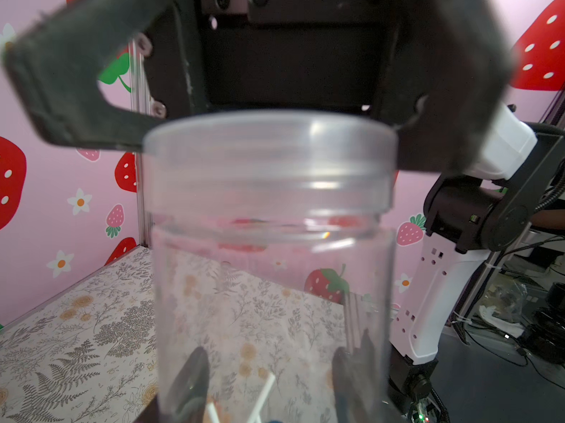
what is distance of point (534, 310) to the camera
(in centimetres) Number only. 67.5
what is distance of point (37, 238) to the camera
(in centimetres) Number only. 50.0
what is distance of point (349, 352) to the camera
(in centimetres) Number only. 23.4
what is distance of point (484, 392) to the camera
(in centimetres) Number only. 51.3
what is distance of point (537, 197) to the camera
(in centimetres) Number only. 27.5
what is distance of point (371, 379) to the camera
(in centimetres) Number only. 40.0
